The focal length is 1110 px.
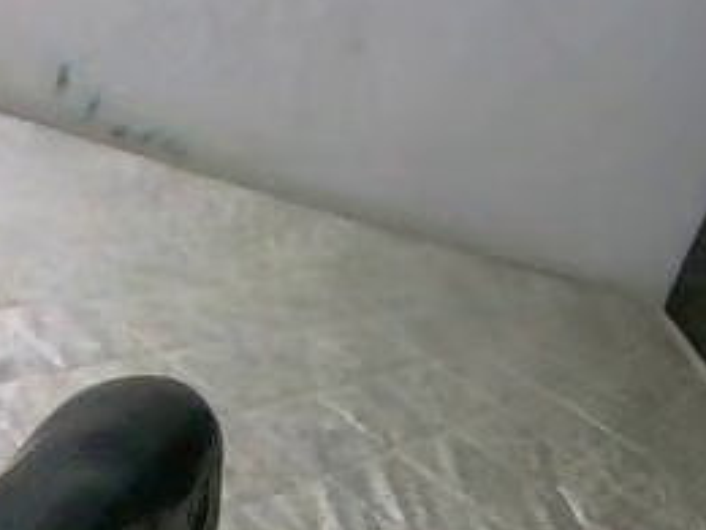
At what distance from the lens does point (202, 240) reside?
4.117 feet

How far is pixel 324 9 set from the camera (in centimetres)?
140.7

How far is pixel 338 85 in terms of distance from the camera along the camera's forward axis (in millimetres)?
1442

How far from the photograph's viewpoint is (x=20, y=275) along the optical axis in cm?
104.8

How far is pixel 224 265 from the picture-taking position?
121.5 cm

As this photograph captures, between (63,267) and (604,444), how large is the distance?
1.857ft

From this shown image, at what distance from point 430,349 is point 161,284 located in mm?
289

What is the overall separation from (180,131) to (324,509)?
709 mm

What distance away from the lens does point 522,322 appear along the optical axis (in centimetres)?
135.7

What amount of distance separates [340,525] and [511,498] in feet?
0.641

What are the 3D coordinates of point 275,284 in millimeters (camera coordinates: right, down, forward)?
(-81, 22, 1218)

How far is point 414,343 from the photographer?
1199 mm

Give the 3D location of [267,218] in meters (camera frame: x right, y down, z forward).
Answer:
(-0.100, -0.054, 1.380)

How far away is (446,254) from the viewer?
148.6 centimetres

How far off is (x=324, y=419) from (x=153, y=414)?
906mm

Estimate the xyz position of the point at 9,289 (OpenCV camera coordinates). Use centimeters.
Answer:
(-29.8, 2.4, 102.0)

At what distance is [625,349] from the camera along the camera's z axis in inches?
54.55

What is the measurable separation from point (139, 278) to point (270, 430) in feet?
0.842
